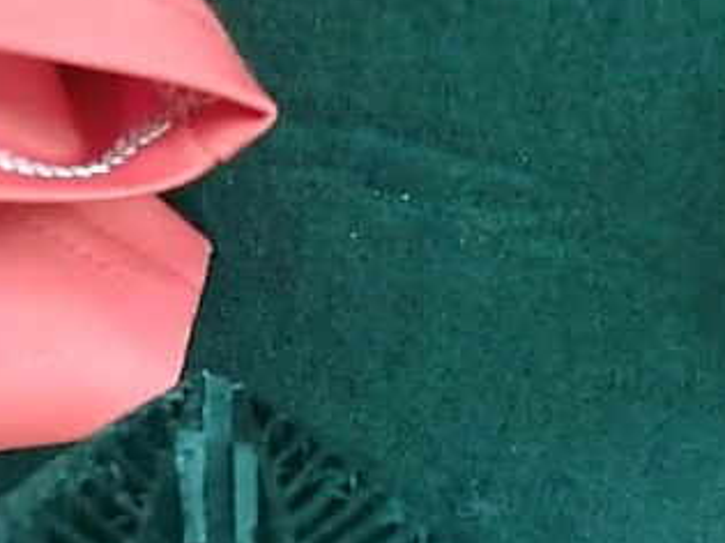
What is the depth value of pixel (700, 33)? Roughly 7 in.
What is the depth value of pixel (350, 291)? Roughly 7 in.
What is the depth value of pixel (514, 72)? Roughly 7 in.
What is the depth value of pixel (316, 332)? Roughly 7 in.
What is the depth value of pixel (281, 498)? Roughly 4 in.
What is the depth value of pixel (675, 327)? Roughly 8 in.
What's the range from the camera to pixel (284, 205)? Roughly 7 in.
